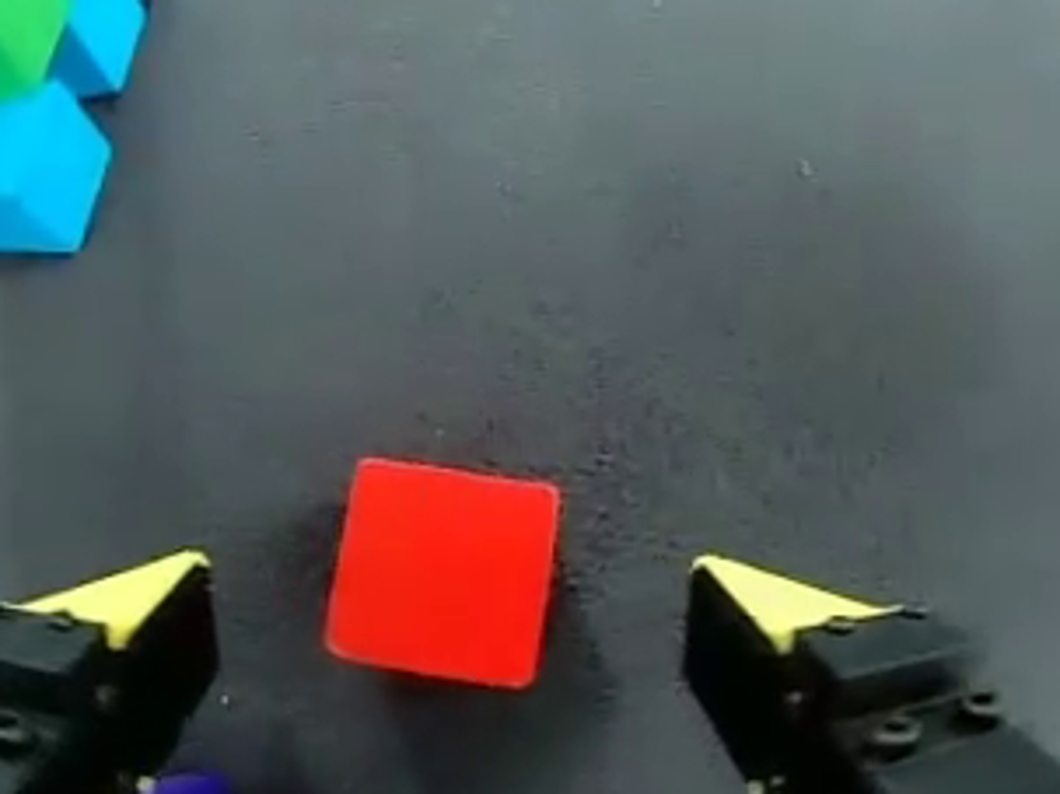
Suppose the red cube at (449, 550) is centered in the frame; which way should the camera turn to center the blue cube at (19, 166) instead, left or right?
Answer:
Left.
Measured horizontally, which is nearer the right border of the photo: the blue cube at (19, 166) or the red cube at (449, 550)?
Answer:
The red cube.
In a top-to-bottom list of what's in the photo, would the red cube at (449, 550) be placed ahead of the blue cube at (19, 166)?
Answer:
No.
